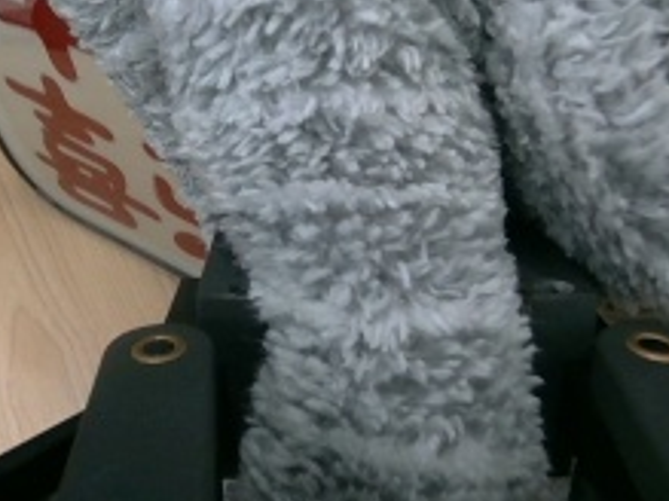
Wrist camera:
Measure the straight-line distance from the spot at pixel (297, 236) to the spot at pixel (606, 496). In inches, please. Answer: They're about 1.6 inches apart.
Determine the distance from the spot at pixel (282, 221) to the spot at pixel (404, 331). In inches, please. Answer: About 0.7 inches.
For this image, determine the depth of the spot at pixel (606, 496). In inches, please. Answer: It's about 2.7 inches away.
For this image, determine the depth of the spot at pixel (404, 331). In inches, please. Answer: Around 2.7 inches.
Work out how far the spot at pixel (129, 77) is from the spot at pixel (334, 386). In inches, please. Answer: Just about 1.9 inches.
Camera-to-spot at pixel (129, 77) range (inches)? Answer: 3.3 inches, roughly.
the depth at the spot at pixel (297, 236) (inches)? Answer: It's about 2.8 inches away.
